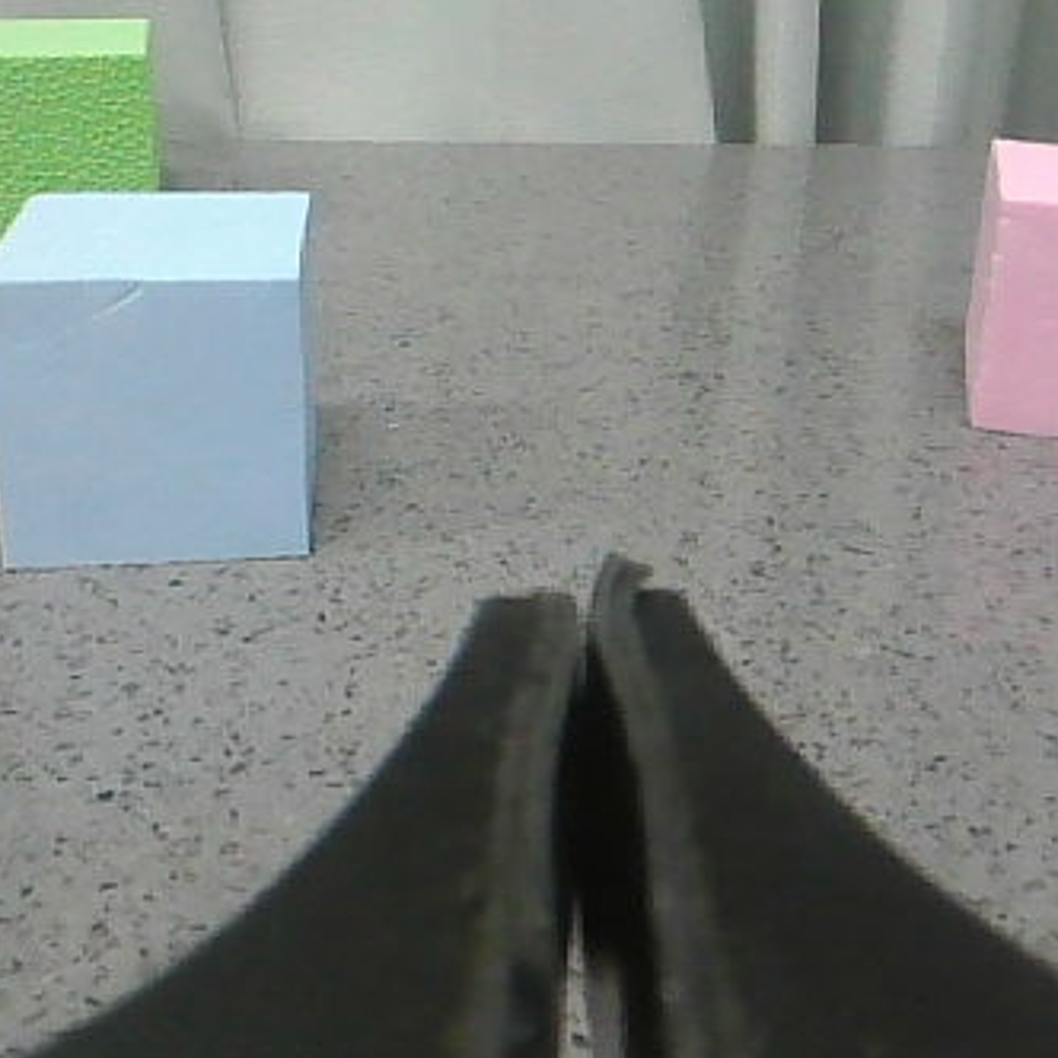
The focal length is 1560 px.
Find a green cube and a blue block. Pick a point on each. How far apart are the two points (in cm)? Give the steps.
Green cube: at (49, 94), depth ≈ 48.5 cm
Blue block: at (141, 317), depth ≈ 29.6 cm
Offset in the image plane ≈ 10.8 cm
Depth offset = 48.5 − 29.6 = 18.9 cm
Distance = √(offset in the image plane² + depth offset²) = √(10.8² + 18.9²) = 21.8 cm
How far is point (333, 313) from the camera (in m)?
0.45
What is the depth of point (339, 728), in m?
0.27
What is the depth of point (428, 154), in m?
0.62
